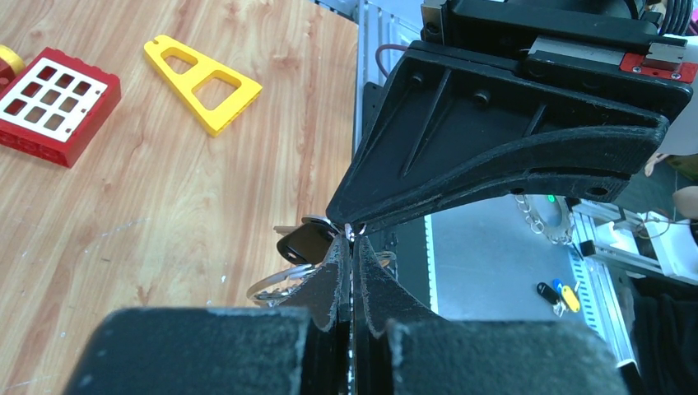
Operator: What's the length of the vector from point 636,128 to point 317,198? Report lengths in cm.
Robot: 36.5 cm
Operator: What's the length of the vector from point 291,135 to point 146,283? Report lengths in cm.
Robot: 24.2 cm
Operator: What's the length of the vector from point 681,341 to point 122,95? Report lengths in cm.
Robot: 112.5 cm
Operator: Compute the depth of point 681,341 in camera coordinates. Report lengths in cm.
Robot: 77.2 cm
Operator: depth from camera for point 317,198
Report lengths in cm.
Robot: 45.0 cm
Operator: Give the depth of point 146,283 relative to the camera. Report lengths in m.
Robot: 0.325 m
